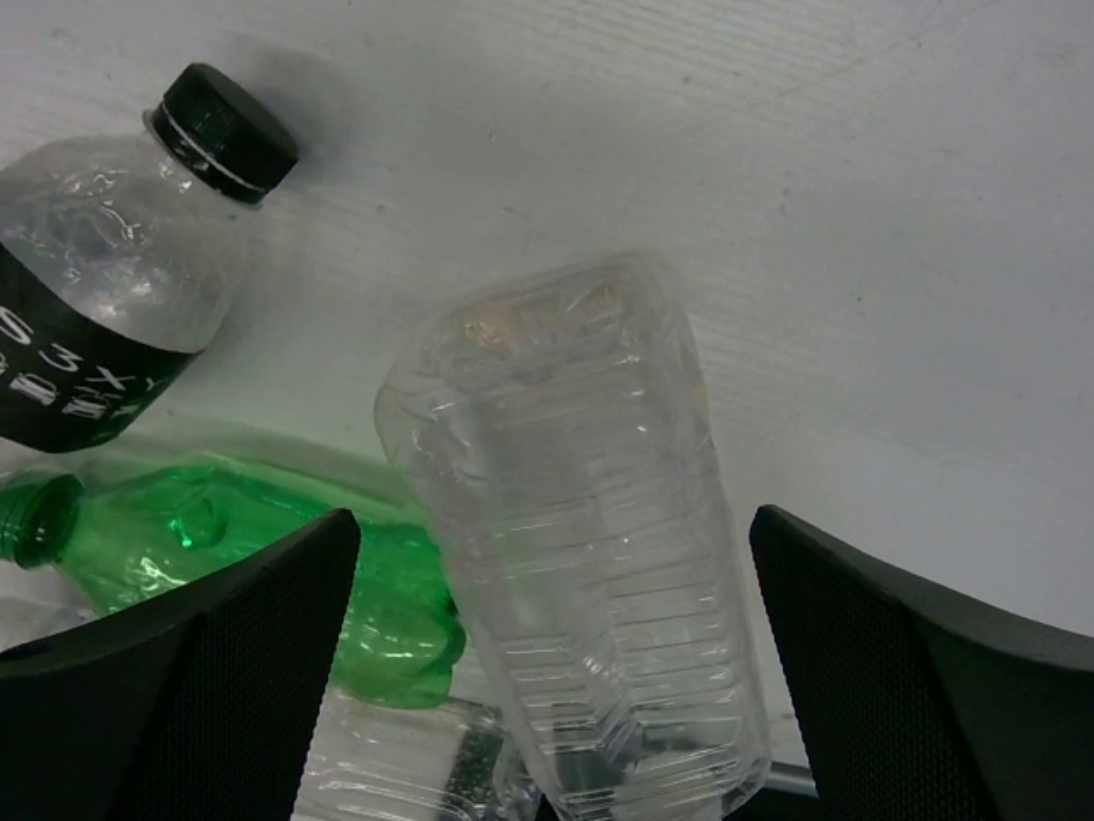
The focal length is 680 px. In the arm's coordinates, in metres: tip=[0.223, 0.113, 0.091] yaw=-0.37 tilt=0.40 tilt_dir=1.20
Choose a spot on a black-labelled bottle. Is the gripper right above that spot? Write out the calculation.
Black-labelled bottle: at (127, 240)
Spot straight below the gripper: (557, 360)
Offset right in the picture ≈ -0.106 m
Offset up in the picture ≈ 0.050 m
Picture right, in the arm's axes = (cos(yaw), sin(yaw)) = (cos(-0.37), sin(-0.37)) = (0.932, -0.362)
Picture up, in the arm's axes = (-sin(yaw), cos(yaw)) = (0.362, 0.932)
Move = offset right × picture right + offset up × picture up = -0.106 × (0.932, -0.362) + 0.050 × (0.362, 0.932) = (-0.081, 0.085) m
Goal = tip + move = (0.223, 0.113) + (-0.081, 0.085) = (0.142, 0.198) m
Length of the move = √((-0.081)² + 0.085²) = 0.117 m
Lined up (within 0.02 m)? 0.117 ≥ 0.02, so no
